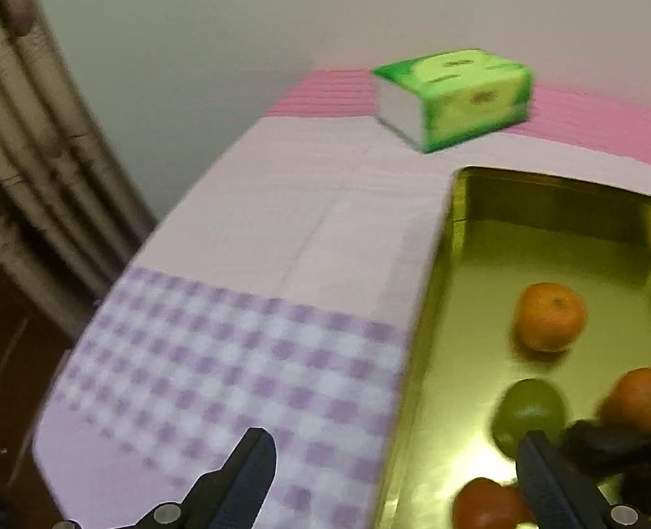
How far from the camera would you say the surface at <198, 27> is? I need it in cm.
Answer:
Roughly 56.1 centimeters from the viewpoint.
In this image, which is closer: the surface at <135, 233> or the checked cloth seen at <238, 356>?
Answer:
The nearer one is the checked cloth seen at <238, 356>.
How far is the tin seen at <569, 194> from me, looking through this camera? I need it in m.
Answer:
It's 0.220 meters away.
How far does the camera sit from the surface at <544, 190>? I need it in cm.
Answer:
Close to 22.7 centimeters.
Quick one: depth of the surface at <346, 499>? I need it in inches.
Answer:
Approximately 6.6 inches.
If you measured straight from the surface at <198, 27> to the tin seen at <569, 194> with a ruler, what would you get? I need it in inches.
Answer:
Around 24.6 inches, point to point.
